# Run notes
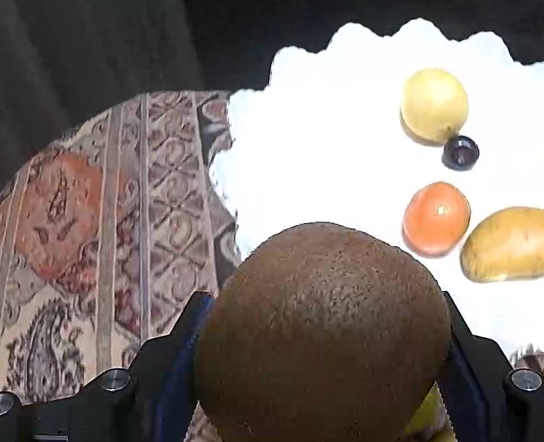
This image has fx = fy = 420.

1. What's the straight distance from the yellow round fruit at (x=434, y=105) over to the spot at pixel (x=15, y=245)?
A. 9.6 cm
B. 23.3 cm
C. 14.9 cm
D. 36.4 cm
D. 36.4 cm
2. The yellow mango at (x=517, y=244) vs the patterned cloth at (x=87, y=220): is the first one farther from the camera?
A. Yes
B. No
B. No
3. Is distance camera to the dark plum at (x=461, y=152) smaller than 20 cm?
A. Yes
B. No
B. No
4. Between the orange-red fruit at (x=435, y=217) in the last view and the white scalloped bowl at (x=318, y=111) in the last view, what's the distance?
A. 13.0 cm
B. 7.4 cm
A. 13.0 cm
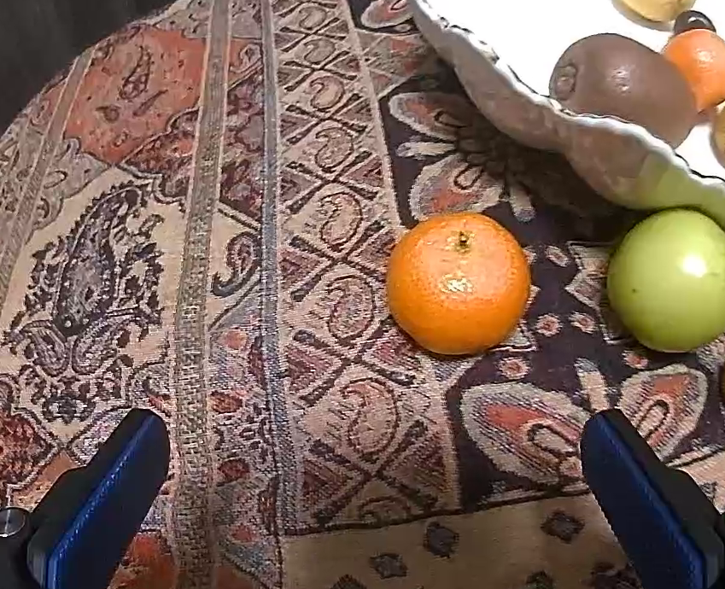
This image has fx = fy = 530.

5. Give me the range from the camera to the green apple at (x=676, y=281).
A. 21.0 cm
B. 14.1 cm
B. 14.1 cm
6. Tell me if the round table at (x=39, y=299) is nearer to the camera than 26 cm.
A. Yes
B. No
A. Yes
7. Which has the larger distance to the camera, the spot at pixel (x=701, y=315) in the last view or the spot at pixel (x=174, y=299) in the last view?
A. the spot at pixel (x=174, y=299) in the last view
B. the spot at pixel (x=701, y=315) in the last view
A. the spot at pixel (x=174, y=299) in the last view
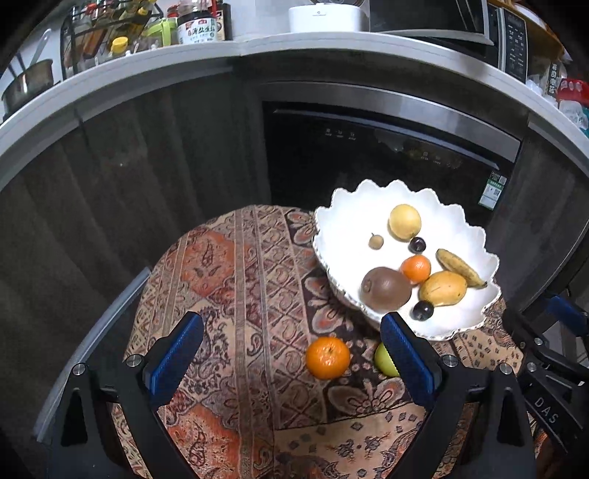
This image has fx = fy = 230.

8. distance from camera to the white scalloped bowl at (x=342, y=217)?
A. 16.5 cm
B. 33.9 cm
B. 33.9 cm
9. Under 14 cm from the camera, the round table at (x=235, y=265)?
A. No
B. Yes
A. No
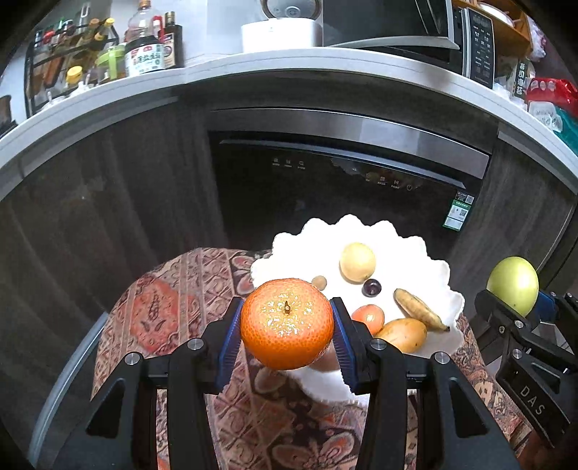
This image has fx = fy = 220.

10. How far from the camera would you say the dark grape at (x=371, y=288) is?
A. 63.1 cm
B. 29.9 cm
B. 29.9 cm
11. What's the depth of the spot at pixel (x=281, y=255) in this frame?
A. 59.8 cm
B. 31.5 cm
B. 31.5 cm
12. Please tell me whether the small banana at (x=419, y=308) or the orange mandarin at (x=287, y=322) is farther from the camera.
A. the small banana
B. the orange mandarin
A. the small banana
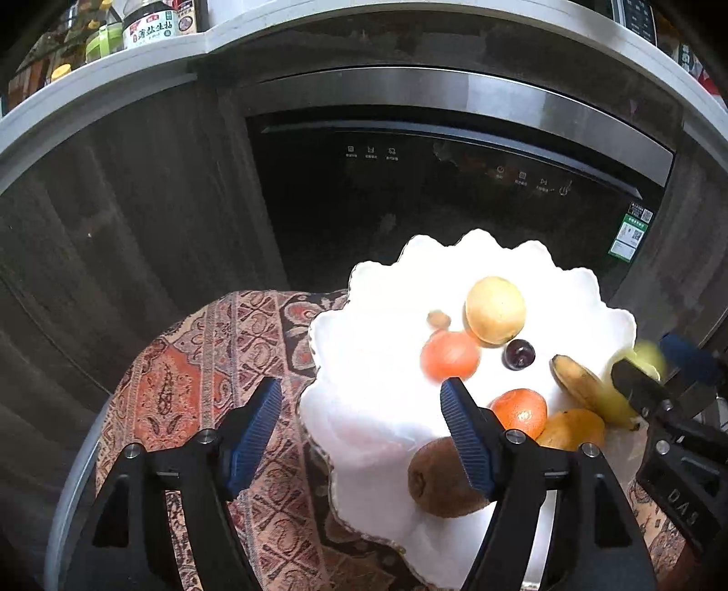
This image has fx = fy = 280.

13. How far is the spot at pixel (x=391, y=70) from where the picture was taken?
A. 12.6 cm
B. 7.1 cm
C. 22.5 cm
C. 22.5 cm
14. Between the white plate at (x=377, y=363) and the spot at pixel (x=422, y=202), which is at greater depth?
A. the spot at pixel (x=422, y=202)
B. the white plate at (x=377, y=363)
A. the spot at pixel (x=422, y=202)
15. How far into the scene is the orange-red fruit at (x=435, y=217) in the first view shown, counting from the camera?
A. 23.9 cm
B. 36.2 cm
A. 23.9 cm
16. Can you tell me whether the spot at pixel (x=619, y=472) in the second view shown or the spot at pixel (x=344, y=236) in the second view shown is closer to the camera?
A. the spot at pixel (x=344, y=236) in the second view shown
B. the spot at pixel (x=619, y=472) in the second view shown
B. the spot at pixel (x=619, y=472) in the second view shown
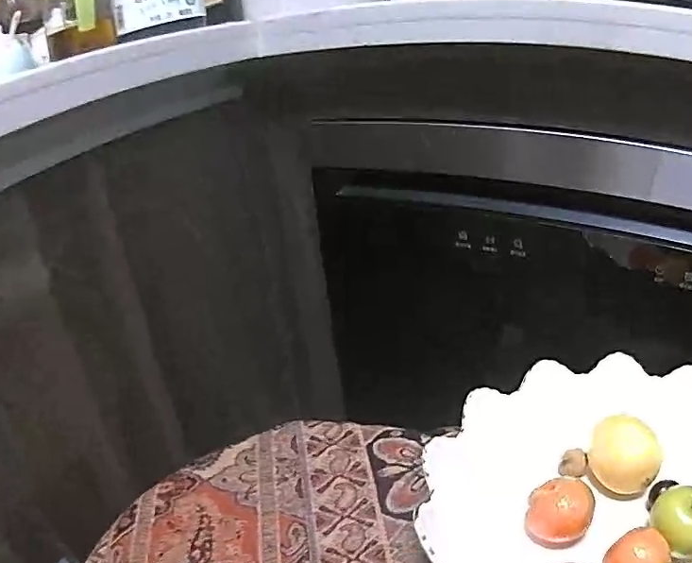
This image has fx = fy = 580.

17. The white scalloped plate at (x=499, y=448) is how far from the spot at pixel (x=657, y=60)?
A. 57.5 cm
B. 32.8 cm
B. 32.8 cm
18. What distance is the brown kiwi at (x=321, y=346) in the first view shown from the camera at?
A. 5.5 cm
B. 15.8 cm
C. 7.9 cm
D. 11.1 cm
C. 7.9 cm
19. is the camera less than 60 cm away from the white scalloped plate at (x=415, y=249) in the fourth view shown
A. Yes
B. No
A. Yes
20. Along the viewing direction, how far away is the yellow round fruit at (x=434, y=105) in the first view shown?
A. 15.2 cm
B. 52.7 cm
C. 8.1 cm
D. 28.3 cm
D. 28.3 cm
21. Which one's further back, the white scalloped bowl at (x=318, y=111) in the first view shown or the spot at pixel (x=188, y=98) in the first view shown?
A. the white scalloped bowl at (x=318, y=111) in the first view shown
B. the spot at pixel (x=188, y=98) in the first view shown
B. the spot at pixel (x=188, y=98) in the first view shown
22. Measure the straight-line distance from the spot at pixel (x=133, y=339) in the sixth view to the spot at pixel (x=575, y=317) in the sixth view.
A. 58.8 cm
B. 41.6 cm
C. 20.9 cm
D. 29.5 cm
B. 41.6 cm
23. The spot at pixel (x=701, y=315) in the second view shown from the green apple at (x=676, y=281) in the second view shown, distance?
1.5 cm
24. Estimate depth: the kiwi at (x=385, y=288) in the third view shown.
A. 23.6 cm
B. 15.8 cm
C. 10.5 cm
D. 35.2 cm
A. 23.6 cm
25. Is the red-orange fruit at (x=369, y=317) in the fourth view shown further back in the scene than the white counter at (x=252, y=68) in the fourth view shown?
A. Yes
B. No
B. No
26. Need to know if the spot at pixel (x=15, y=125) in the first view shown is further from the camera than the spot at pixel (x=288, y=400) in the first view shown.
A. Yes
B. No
A. Yes
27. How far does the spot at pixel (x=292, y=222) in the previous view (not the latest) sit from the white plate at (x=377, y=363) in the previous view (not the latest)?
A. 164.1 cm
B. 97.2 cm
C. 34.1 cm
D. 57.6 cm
C. 34.1 cm
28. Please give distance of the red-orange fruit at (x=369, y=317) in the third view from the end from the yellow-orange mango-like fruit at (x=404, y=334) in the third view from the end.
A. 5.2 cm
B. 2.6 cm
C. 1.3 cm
A. 5.2 cm
